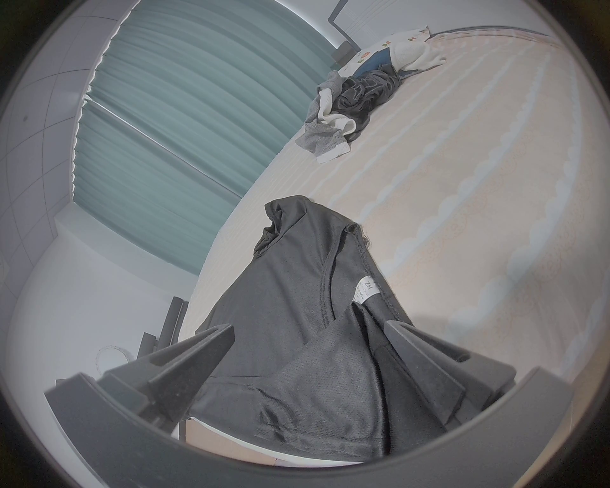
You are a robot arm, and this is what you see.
- How far apart are pixel (383, 306) and pixel (324, 290) in real space, point to point, in millimetres?
= 73
- What's the distance to pixel (247, 305) from the camera position, in millimetres?
= 300
- How far does the camera sit from pixel (387, 172), in millimetres?
= 199
- Could you figure out which of pixel (179, 304) and pixel (231, 219) is farther away?
= pixel (179, 304)
